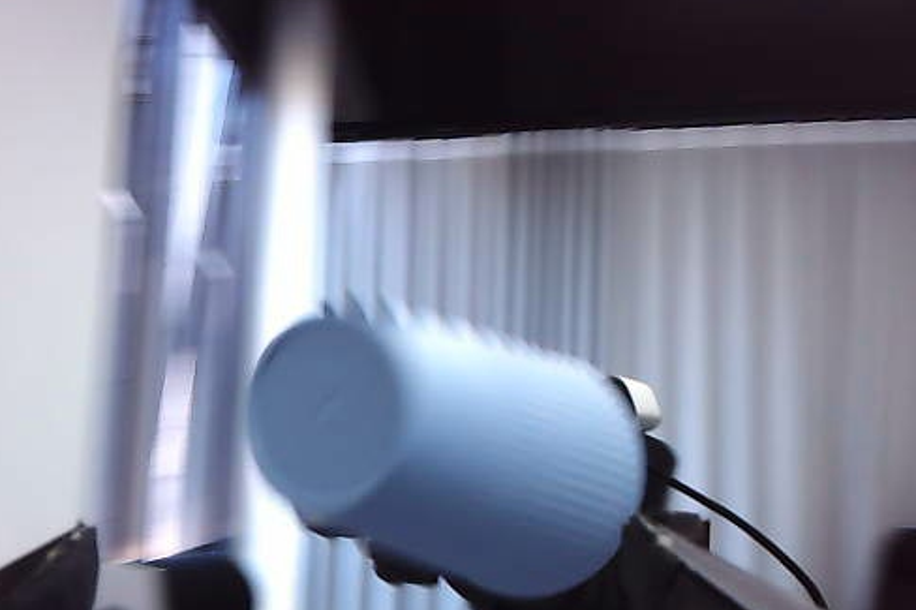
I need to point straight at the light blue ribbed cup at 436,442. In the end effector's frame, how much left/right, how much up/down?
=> In gripper coordinates, pointing the fingers straight at the light blue ribbed cup at 436,442 calls for a shift of 0.020 meters right and 0.024 meters down.
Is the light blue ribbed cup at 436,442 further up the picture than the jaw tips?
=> Yes.
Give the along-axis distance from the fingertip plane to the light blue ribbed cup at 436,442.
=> The light blue ribbed cup at 436,442 lies ahead of the gripper tips, along the gripper axis, by 0.091 meters.
